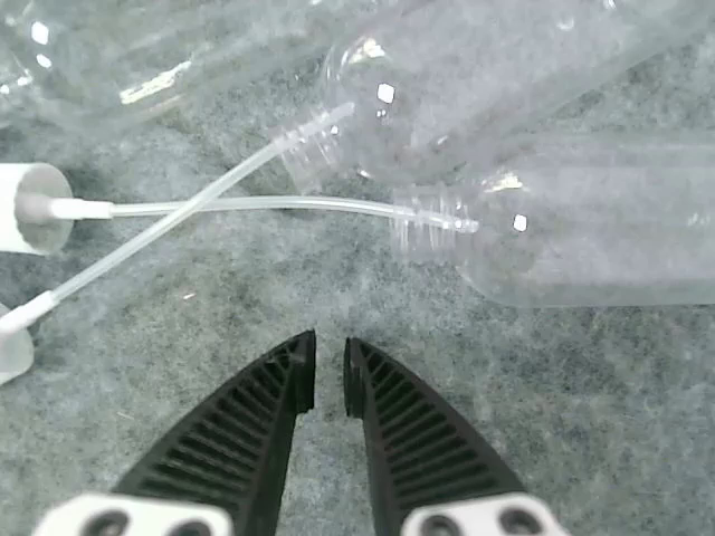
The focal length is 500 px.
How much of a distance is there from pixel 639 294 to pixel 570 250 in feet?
0.075

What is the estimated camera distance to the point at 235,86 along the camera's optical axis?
0.148 metres

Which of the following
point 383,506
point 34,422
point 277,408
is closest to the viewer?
point 383,506

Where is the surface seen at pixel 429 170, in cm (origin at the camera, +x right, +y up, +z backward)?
(1.8, 2.8, -14.5)

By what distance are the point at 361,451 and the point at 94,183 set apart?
10.6 cm

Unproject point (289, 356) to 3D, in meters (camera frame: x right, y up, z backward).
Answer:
(-0.018, -0.020, -0.117)

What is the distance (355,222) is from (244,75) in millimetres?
55

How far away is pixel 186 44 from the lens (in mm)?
149

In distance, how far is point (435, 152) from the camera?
14.6cm

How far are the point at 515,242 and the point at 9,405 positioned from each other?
0.147 metres

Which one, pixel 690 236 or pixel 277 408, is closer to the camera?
pixel 277 408

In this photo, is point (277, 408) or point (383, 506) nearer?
point (383, 506)

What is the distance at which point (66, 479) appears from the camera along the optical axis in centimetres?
13.5

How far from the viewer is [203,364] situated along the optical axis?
5.42 inches

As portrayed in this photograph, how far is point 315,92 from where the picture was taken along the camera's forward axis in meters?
0.149

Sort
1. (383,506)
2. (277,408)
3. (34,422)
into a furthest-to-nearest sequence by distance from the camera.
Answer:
(34,422) → (277,408) → (383,506)

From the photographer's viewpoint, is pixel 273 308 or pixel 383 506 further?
pixel 273 308

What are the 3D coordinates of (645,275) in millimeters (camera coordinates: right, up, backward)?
(79, -2, -144)

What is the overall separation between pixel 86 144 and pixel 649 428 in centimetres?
17.6

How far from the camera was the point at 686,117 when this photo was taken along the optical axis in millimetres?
152

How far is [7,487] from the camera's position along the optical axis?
134 millimetres

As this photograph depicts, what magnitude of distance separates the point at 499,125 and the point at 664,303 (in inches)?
2.71

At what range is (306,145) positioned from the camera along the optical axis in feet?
0.430
